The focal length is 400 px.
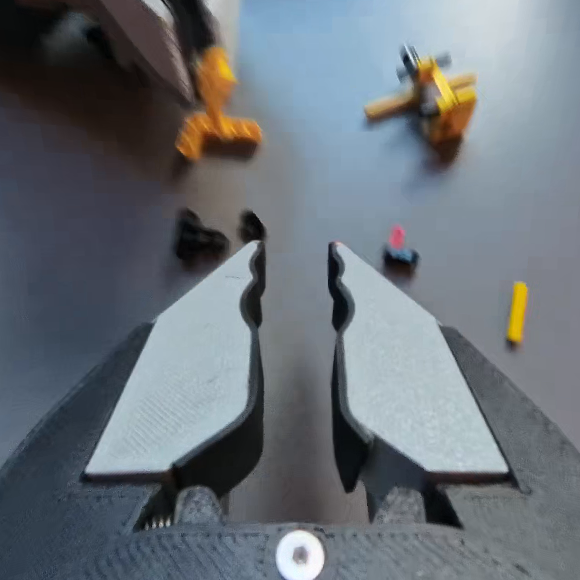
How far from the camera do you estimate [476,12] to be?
0.208 meters

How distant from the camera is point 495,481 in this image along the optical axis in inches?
2.47

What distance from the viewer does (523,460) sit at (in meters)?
0.065

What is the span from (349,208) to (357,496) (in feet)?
0.400

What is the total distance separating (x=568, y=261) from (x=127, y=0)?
18.8 cm

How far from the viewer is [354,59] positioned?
213mm

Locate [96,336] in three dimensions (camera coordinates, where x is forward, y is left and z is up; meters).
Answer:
(0.189, 0.090, -0.022)

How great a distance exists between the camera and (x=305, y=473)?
0.506 feet

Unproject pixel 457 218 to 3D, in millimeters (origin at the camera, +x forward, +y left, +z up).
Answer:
(175, -76, 33)

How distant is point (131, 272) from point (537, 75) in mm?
222

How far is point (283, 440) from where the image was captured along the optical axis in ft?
0.523

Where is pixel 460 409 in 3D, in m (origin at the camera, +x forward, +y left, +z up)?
(0.074, -0.032, -0.022)

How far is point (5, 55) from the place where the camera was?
0.267 meters

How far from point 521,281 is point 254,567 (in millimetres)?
155

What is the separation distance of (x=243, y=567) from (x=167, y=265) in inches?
6.33

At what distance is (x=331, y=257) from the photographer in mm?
126

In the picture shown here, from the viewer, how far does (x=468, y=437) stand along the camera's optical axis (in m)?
0.069
